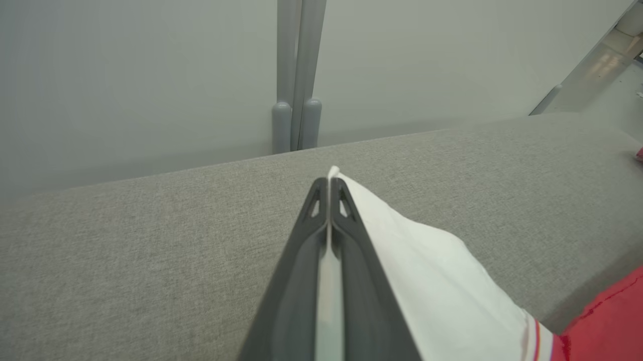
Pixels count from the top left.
Question: which one is more distant pixel (274, 203) or pixel (108, 339)
Answer: Pixel (274, 203)

Question: which one is more distant pixel (204, 201) or pixel (67, 92)
Answer: Pixel (67, 92)

Question: which one is more distant pixel (75, 335) or pixel (193, 143)
Answer: Pixel (193, 143)

Question: Please compute the straight-line distance between pixel (75, 335) and pixel (193, 143).
Answer: 36.8 cm

Question: Depth reading at pixel (196, 221)?
Answer: 18.6 cm

Question: If I drew a straight line from pixel (108, 339) to pixel (274, 203), how long would it be?
Answer: 13.0 cm

